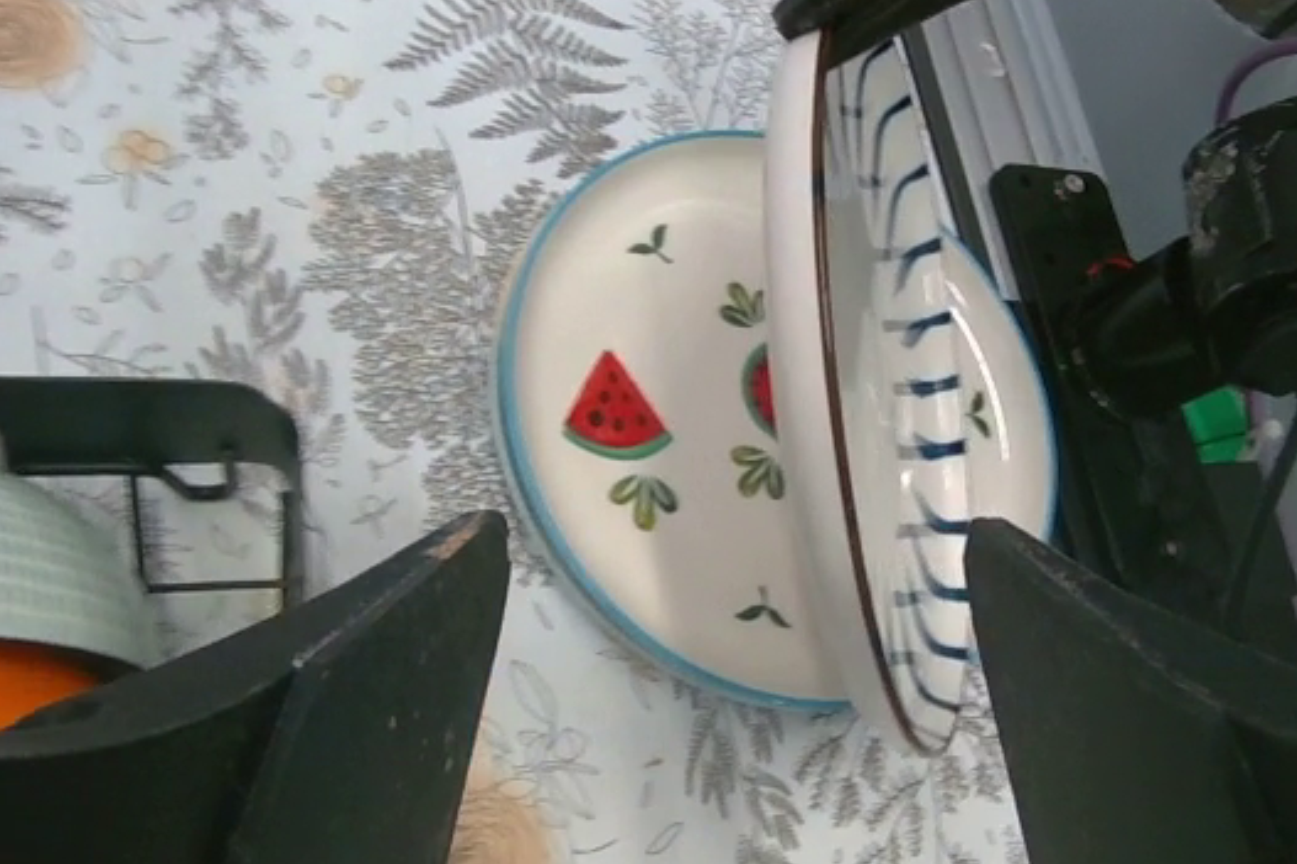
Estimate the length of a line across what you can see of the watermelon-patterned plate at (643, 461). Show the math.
Physical size ≈ 16.8 cm
Edges: (612, 163), (688, 674)
Size in the image = √((688 - 612)² + (674 - 163)²) = 517 px
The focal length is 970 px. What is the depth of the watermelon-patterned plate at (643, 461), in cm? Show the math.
Distance from the camera = focal length · physical size / size in the image = 970 · 16.8 / 517 = 31.5 cm
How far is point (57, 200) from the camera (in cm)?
27.6
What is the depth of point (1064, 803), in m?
0.106
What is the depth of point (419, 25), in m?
0.348
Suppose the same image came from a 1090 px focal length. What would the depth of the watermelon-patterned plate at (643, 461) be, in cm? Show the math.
Distance from the camera = focal length · physical size / size in the image = 1090 · 16.8 / 517 = 35.4 cm
